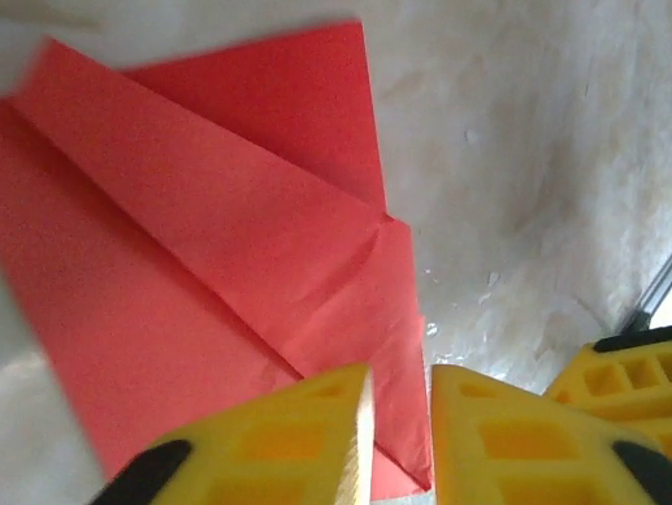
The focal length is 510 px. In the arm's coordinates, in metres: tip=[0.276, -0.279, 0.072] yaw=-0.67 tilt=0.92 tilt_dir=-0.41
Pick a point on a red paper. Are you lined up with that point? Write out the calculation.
Red paper: at (190, 272)
Where the gripper would land, going straight down: (228, 305)
Error right in the picture ~ -0.009 m
Error up in the picture ~ 0.011 m
Picture right, in the arm's axes = (cos(yaw), sin(yaw)) = (cos(-0.67), sin(-0.67)) = (0.784, -0.621)
Picture up, in the arm's axes = (-sin(yaw), cos(yaw)) = (0.621, 0.784)
Move = error right * picture right + error up * picture up = -0.009 * (0.784, -0.621) + 0.011 * (0.621, 0.784) = (0.000, 0.014) m
Goal = tip + move = (0.276, -0.279) + (0.000, 0.014) = (0.276, -0.265) m
Distance to move = sqrt(0.000**2 + 0.014**2) = 0.014 m
Lined up (within 0.02 m)? 0.014 < 0.02, so yes
